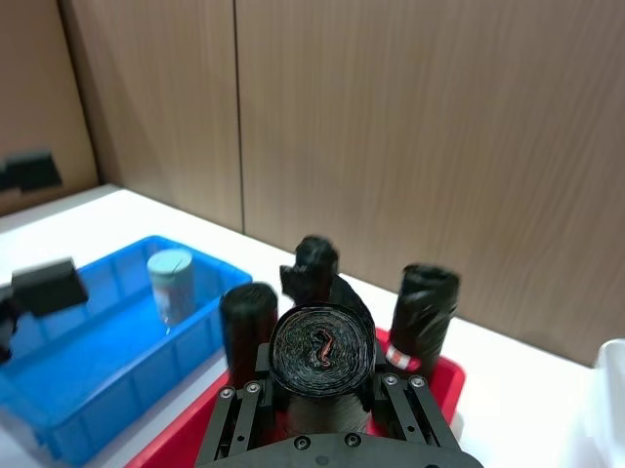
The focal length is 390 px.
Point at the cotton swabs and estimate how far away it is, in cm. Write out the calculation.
Pixel: (171, 285)
Edge pixels: (153, 289), (192, 285)
Size in pixels = sqrt((192 - 153)^2 + (289 - 285)^2) = 39 px
Real size: about 4.3 cm
Depth = focal length * real size / size in pixels = 390 * 4.3 / 39 = 43.0 cm
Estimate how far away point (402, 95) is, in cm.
43.6
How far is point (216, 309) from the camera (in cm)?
40.1
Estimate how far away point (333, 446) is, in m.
0.107
